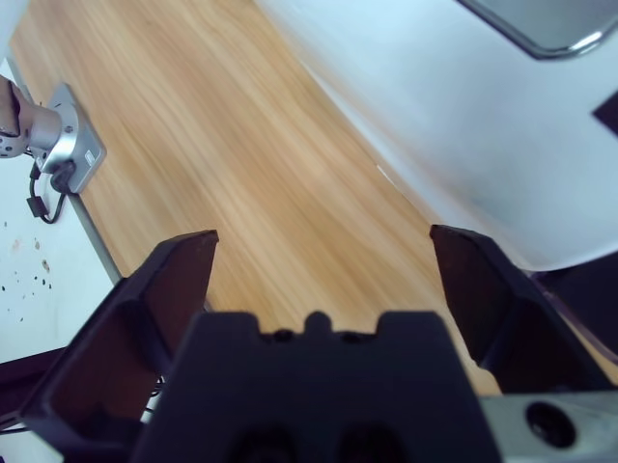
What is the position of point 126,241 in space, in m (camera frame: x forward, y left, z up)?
(0.430, 0.286, 0.005)

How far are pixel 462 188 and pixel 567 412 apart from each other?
0.073m

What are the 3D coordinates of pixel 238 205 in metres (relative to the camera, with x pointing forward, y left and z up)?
(0.357, 0.099, 0.049)

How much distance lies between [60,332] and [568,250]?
2.275ft

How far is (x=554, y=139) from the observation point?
2.65 inches

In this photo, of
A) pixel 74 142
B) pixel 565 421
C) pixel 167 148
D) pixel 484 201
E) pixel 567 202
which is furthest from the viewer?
pixel 74 142

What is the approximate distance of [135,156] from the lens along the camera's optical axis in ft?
1.391

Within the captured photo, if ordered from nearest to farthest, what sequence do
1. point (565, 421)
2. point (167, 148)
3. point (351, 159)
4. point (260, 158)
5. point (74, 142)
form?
1. point (565, 421)
2. point (351, 159)
3. point (260, 158)
4. point (167, 148)
5. point (74, 142)

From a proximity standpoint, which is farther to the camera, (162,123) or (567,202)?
(162,123)

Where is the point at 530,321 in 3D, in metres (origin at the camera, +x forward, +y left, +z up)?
(0.076, -0.057, -0.020)

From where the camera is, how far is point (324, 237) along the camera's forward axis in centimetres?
31.4

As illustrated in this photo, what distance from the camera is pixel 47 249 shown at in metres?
0.515

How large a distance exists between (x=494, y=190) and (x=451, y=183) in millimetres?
18

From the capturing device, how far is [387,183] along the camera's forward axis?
290 millimetres

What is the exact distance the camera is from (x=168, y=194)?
1.311ft

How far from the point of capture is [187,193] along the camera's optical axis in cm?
38.7

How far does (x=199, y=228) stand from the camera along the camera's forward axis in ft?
1.245

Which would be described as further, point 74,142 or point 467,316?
point 74,142

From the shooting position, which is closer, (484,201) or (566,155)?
(566,155)

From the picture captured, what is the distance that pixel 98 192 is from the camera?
0.455 m

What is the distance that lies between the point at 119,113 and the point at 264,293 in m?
0.369

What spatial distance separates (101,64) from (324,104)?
412 mm

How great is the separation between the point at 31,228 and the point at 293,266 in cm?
56.5
